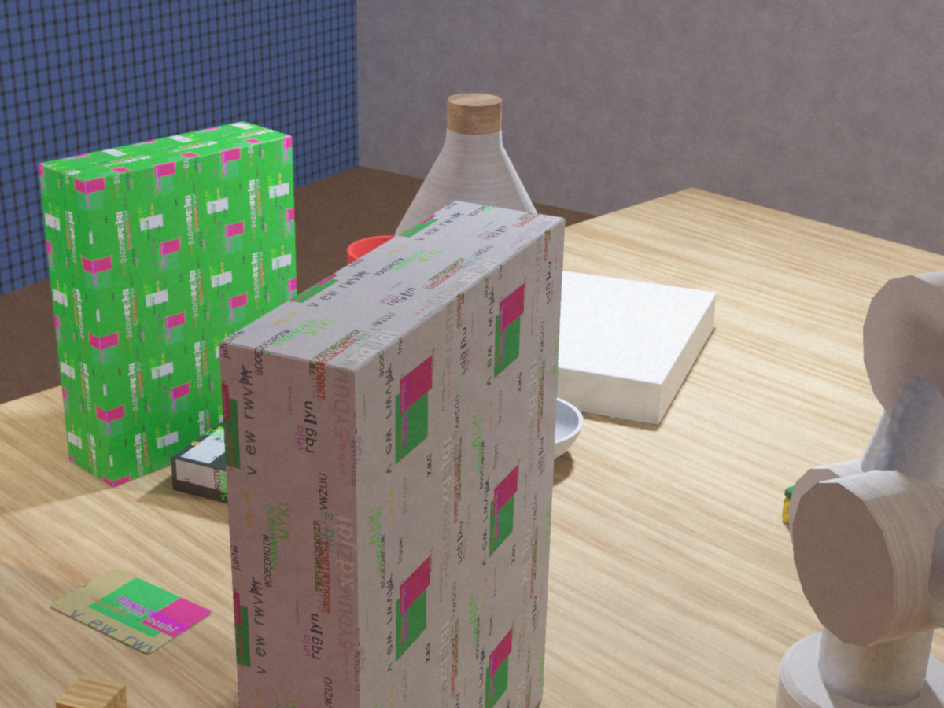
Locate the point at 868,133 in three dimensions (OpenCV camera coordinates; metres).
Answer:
(1.109, -0.617, 4.002)

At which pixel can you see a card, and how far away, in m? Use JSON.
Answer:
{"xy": [131, 610], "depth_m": 0.874}

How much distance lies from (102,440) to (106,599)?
15.6 centimetres

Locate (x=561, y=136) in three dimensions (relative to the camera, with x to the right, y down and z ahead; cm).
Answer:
(28.4, -69.2, 455.7)

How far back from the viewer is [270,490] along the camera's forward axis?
56.1 cm

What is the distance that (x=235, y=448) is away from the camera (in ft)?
1.84

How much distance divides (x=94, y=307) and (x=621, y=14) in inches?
139.94

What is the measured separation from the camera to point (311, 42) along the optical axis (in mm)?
4683

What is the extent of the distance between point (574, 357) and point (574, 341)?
33mm

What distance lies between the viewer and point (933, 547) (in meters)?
0.60

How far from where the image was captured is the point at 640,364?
1.14m

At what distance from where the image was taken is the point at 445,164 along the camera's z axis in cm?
79.0

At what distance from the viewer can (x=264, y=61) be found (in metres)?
4.51

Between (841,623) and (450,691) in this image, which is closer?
(841,623)

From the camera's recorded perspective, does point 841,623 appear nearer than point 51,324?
Yes

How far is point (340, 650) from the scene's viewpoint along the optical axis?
57.5 cm

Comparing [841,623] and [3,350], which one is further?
[3,350]

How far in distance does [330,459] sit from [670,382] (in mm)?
642
